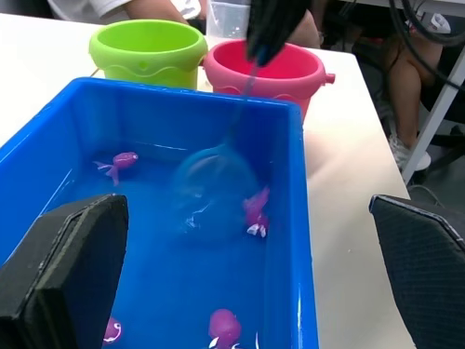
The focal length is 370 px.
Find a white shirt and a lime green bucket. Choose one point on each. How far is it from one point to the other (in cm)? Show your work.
White shirt: at (93, 14), depth: about 82.4 cm
Lime green bucket: at (153, 60), depth: about 31.2 cm
Offset in the image plane: about 41.3 cm
Depth offset = 82.4 - 31.2 = 51.2 cm
Total distance = sqrt(offset in the image plane^2 + depth offset^2) = sqrt(41.3^2 + 51.2^2) = 65.8 cm
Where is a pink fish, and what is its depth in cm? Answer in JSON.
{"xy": [257, 222], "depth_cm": 27.0}
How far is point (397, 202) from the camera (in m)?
0.086
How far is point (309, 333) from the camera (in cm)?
14.3
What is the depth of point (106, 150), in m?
0.321
